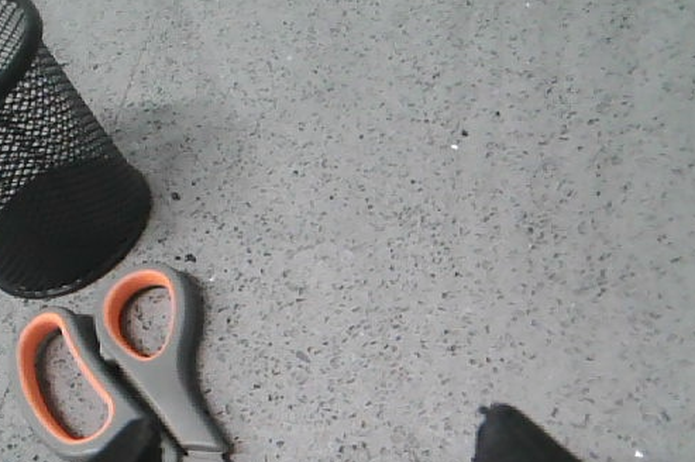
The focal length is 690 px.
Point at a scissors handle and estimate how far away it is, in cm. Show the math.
Position in the image: (79, 333)
Endpoints: (22, 408), (104, 363)
Size in pixels = √((104 − 22)² + (408 − 363)²) = 94 px
Real size ≈ 3.4 cm
Depth = focal length × real size ÷ size in pixels = 690 × 3.4 ÷ 94 = 25.0 cm
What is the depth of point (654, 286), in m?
0.238
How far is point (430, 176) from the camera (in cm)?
29.0
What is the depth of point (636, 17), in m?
0.313
